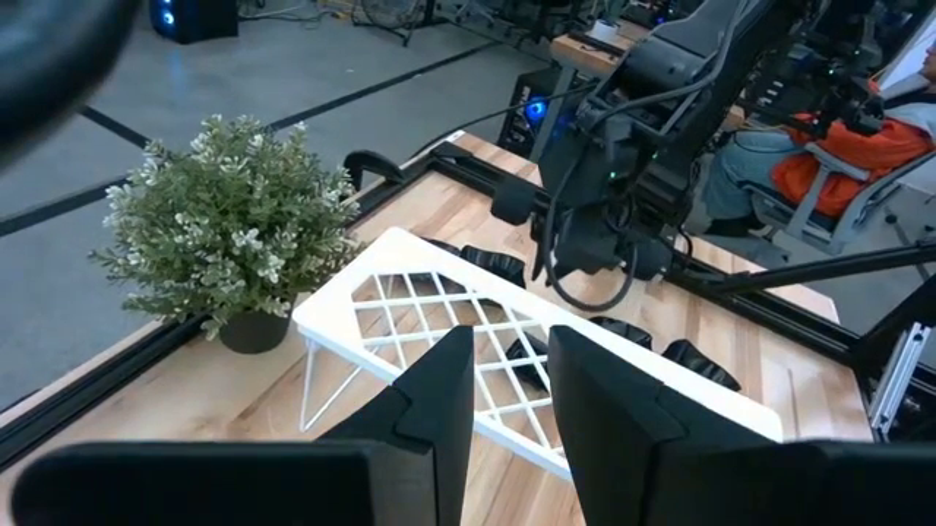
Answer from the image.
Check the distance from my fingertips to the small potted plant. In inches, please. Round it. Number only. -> 12
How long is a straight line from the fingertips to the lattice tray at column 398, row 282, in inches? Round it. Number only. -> 12
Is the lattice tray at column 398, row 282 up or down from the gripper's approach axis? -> down
